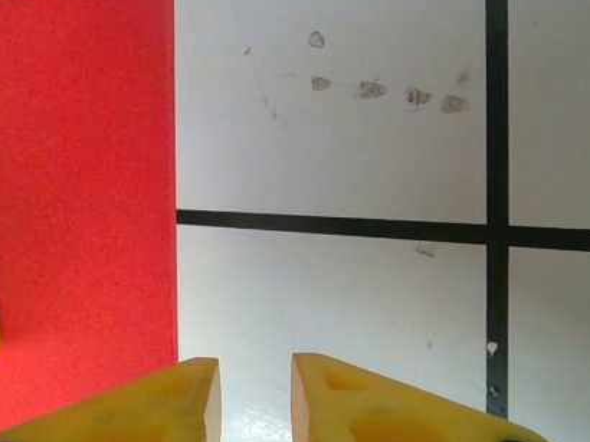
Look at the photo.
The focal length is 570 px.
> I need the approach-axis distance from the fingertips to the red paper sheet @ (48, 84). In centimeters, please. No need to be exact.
10 centimeters forward.
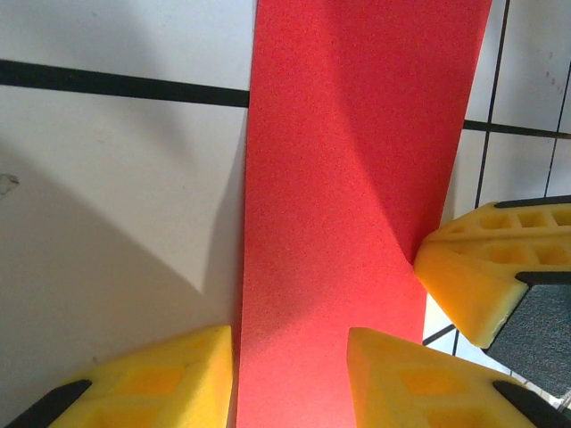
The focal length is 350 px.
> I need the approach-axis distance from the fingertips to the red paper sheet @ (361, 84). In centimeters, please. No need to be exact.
4 centimeters forward.
